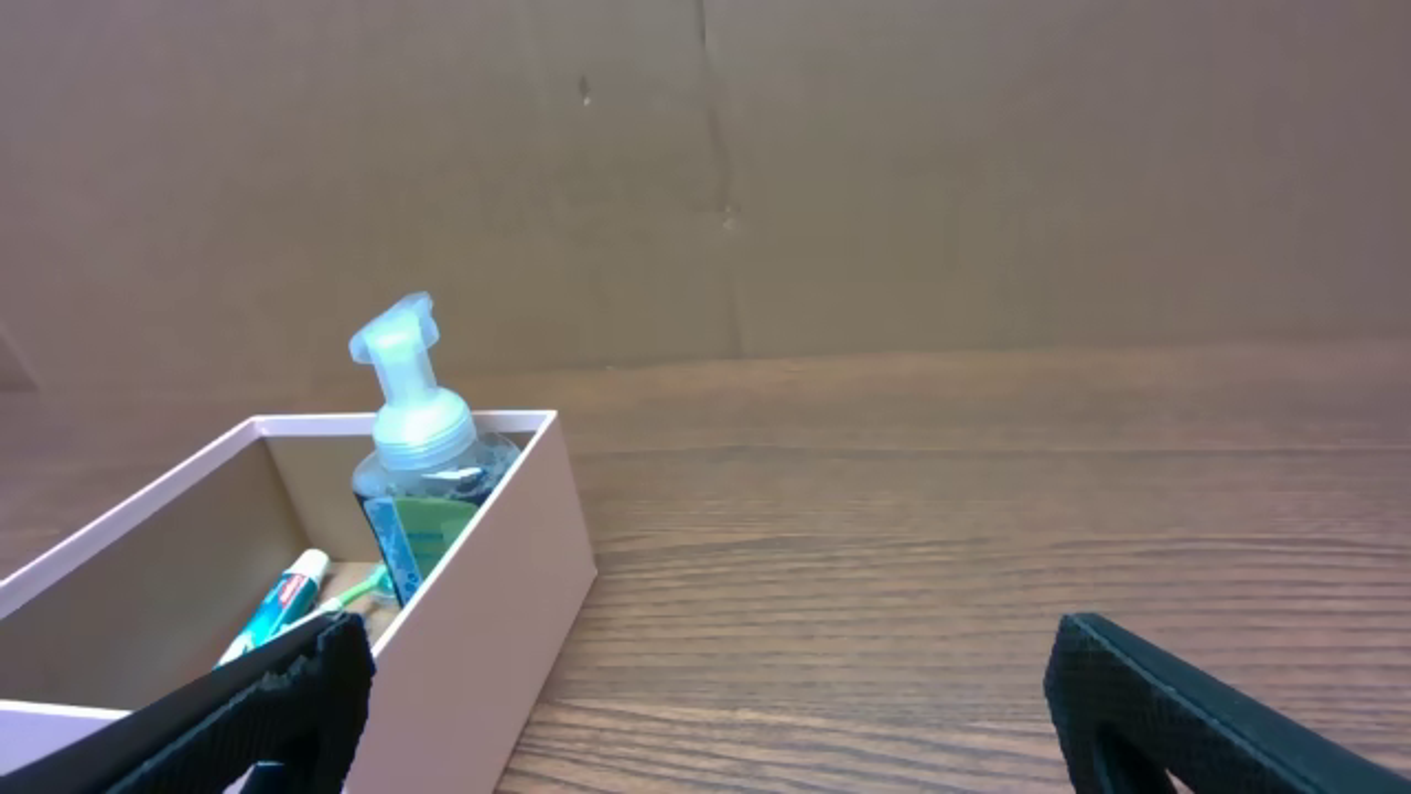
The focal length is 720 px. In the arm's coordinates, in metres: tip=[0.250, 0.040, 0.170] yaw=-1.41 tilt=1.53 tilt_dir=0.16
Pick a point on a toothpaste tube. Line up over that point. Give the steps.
Toothpaste tube: pixel (287, 605)
Spot straight below the gripper: below the picture
Offset right in the picture ≈ -0.242 m
Offset up in the picture ≈ 0.217 m
Picture right, in the arm's axes = (cos(yaw), sin(yaw)) = (cos(-1.41), sin(-1.41)) = (0.160, -0.987)
Picture up, in the arm's axes = (-sin(yaw), cos(yaw)) = (0.987, 0.160)
Move = offset right × picture right + offset up × picture up = -0.242 × (0.160, -0.987) + 0.217 × (0.987, 0.160) = (0.175, 0.274) m
New position = tip + move = (0.250, 0.040) + (0.175, 0.274) = (0.425, 0.314) m
Distance to move = √(0.175² + 0.274²) = 0.325 m
Lined up to begin with (within 0.02 m)? 0.325 ≥ 0.02, so no
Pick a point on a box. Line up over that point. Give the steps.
Box: pixel (124, 609)
Spot straight below the gripper: below the picture
Offset right in the picture ≈ -0.286 m
Offset up in the picture ≈ 0.177 m
Picture right, in the arm's axes = (cos(yaw), sin(yaw)) = (cos(-1.41), sin(-1.41)) = (0.160, -0.987)
Picture up, in the arm's axes = (-sin(yaw), cos(yaw)) = (0.987, 0.160)
Move = offset right × picture right + offset up × picture up = -0.286 × (0.160, -0.987) + 0.177 × (0.987, 0.160) = (0.129, 0.311) m
New position = tip + move = (0.250, 0.040) + (0.129, 0.311) = (0.379, 0.351) m
Distance to move = √(0.129² + 0.311²) = 0.337 m
Lined up to begin with (within 0.02 m)? 0.337 ≥ 0.02, so no
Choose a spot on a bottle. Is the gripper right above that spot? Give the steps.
Bottle: pixel (428, 475)
Spot straight below the gripper: below the picture
Offset right in the picture ≈ -0.131 m
Offset up in the picture ≈ 0.193 m
Picture right, in the arm's axes = (cos(yaw), sin(yaw)) = (cos(-1.41), sin(-1.41)) = (0.160, -0.987)
Picture up, in the arm's axes = (-sin(yaw), cos(yaw)) = (0.987, 0.160)
Move = offset right × picture right + offset up × picture up = -0.131 × (0.160, -0.987) + 0.193 × (0.987, 0.160) = (0.170, 0.160) m
New position = tip + move = (0.250, 0.040) + (0.170, 0.160) = (0.420, 0.200) m
Distance to move = √(0.170² + 0.160²) = 0.233 m
Lined up (within 0.02 m)? 0.233 ≥ 0.02, so no
